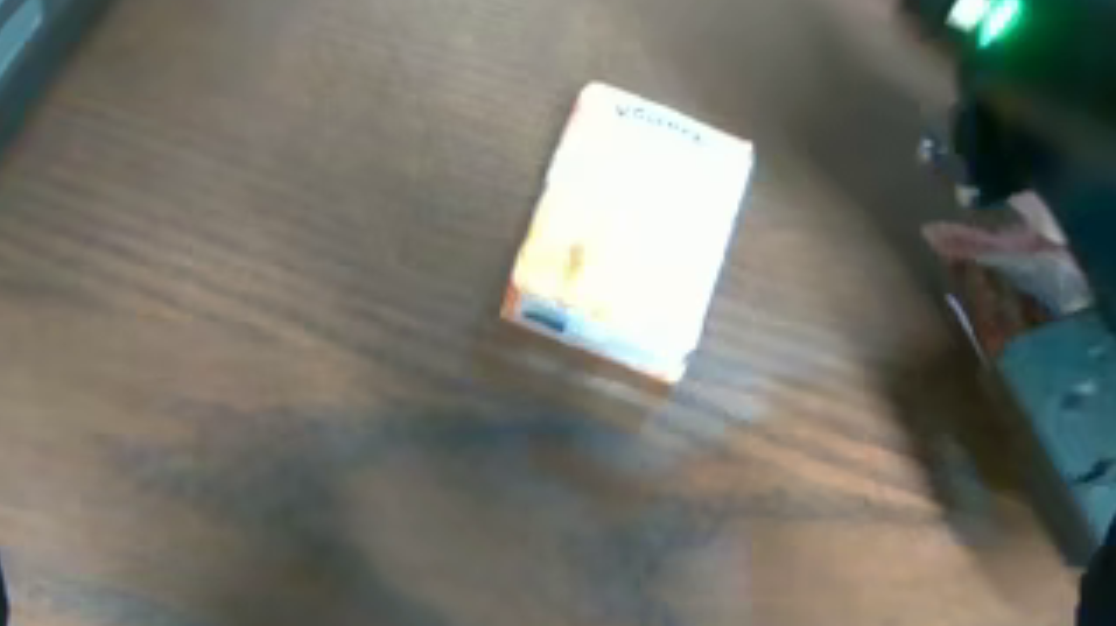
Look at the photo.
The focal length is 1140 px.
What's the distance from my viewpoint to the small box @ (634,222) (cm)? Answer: 31.1cm or so.
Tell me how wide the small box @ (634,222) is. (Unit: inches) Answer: About 2.1in, judging by the image.
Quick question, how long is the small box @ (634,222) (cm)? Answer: Probably 7.5cm.
